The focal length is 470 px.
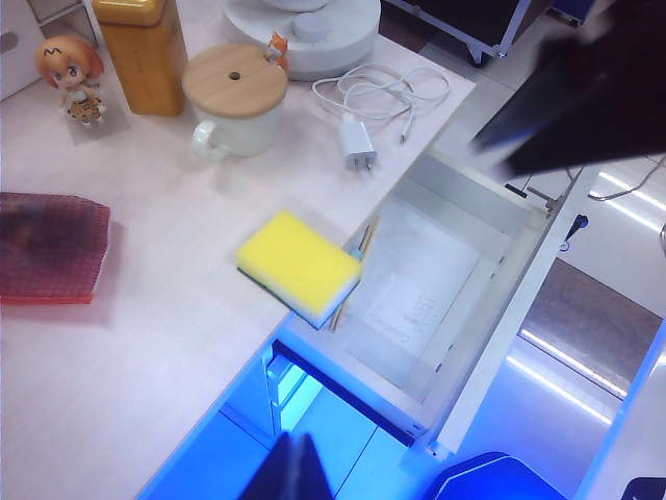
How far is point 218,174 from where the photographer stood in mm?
519

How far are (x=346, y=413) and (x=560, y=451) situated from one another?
1.708 ft

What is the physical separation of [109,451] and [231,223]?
0.753 feet

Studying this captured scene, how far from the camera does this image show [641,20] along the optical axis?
0.690 feet

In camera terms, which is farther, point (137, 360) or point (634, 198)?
point (634, 198)

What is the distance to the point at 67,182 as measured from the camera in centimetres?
49.5

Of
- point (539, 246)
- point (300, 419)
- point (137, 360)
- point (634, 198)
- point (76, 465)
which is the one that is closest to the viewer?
point (76, 465)

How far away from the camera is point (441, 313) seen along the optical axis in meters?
0.648

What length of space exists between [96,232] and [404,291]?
39.1 centimetres

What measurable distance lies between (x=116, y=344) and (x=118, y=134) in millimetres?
249

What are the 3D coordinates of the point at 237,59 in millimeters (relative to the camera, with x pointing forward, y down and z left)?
(494, -199, 108)

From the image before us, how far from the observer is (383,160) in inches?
21.75

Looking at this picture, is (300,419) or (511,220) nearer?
(511,220)

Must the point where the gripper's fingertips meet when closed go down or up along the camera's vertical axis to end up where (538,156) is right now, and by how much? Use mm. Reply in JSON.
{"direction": "up", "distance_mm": 86}

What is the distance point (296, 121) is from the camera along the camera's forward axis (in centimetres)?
57.0

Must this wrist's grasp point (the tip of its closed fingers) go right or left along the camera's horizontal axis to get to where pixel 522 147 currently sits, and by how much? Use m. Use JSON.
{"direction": "right", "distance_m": 0.103}

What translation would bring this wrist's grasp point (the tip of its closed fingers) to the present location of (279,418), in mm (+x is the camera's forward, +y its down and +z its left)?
(724, 251, 99)

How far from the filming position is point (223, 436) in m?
1.090

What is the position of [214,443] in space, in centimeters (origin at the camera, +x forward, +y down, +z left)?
(108.3, 43.8, 29.0)

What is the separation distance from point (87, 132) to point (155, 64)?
0.378 feet

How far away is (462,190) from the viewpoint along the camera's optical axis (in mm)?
712

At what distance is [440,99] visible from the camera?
616mm

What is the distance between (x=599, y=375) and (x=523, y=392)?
0.731ft

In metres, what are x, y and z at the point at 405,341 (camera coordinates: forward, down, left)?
(0.622, 0.118, -0.083)

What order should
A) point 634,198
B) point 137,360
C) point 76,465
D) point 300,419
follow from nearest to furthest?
1. point 76,465
2. point 137,360
3. point 300,419
4. point 634,198

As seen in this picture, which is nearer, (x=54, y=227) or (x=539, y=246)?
(x=54, y=227)

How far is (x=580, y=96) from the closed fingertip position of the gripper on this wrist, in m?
0.218
